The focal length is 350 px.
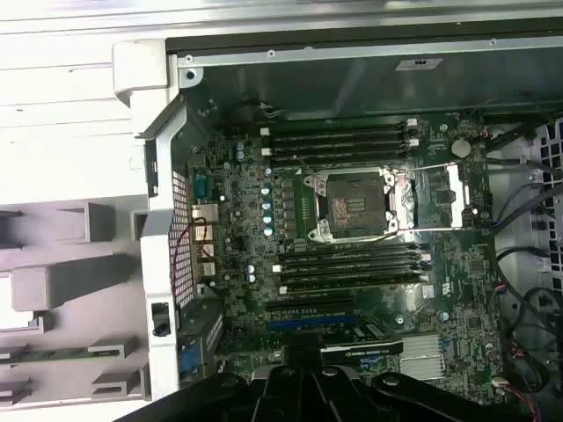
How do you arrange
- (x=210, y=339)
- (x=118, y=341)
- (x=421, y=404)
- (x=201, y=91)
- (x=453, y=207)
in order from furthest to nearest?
(x=118, y=341), (x=453, y=207), (x=210, y=339), (x=201, y=91), (x=421, y=404)

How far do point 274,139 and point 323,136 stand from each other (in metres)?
0.050

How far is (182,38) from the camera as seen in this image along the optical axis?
0.208 meters

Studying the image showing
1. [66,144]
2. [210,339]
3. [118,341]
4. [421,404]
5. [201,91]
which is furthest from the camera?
[66,144]

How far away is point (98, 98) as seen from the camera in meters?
0.377

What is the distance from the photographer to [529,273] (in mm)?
375

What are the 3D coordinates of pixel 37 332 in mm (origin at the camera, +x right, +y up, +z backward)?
(-248, -119, -349)

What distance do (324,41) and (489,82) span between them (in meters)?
0.170

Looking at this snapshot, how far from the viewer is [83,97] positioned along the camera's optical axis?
1.236 feet

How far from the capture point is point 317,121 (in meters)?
0.360

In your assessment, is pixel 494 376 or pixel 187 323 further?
pixel 494 376

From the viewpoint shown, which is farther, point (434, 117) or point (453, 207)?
point (434, 117)

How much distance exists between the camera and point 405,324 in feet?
1.168

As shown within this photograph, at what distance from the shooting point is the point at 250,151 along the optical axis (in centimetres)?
35.9

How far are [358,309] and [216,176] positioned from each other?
0.199 m

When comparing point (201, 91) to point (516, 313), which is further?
point (516, 313)

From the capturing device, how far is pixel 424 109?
1.173 feet

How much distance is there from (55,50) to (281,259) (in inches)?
13.27

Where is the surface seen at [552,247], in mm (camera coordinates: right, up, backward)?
(288, -34, -364)

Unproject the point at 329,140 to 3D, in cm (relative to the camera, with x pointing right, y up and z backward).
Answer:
(5.0, 7.8, -36.0)

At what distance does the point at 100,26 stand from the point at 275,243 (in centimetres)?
30.8

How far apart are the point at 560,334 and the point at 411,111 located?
0.251 metres

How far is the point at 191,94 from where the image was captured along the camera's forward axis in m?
0.229
